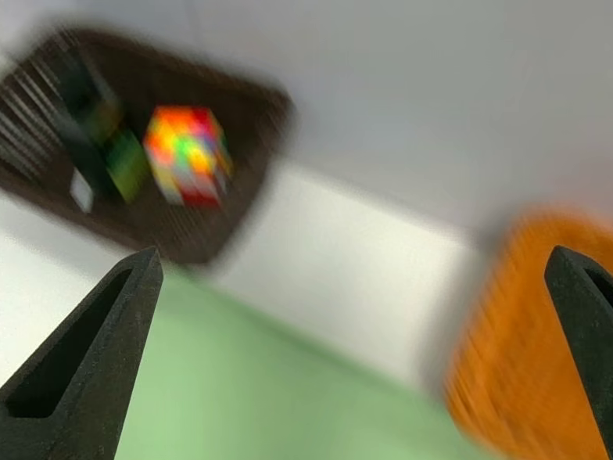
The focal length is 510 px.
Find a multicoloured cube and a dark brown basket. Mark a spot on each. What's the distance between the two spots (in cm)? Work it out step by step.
Multicoloured cube: pixel (184, 138), depth ≈ 49.5 cm
Dark brown basket: pixel (3, 147), depth ≈ 50.6 cm
Gap across the image ≈ 18.5 cm
Depth gap = 50.6 - 49.5 = 1.1 cm
Total distance = √(gap across the image² + depth gap²) = √(18.5² + 1.1²) = 18.5 cm
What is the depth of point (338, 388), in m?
0.431
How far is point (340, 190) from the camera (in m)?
0.537
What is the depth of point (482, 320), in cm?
36.4
